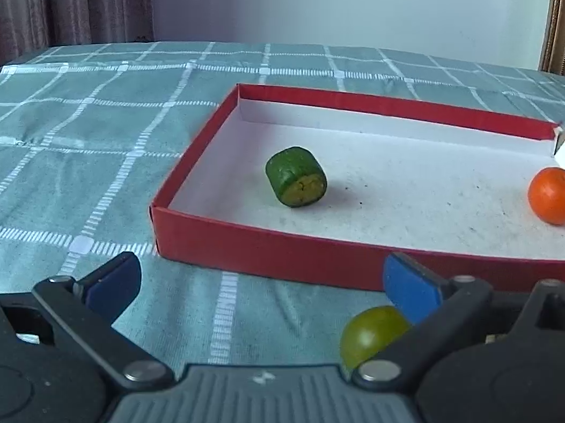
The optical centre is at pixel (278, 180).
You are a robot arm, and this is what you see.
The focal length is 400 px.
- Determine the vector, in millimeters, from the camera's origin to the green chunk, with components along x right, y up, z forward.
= 20, -10, 234
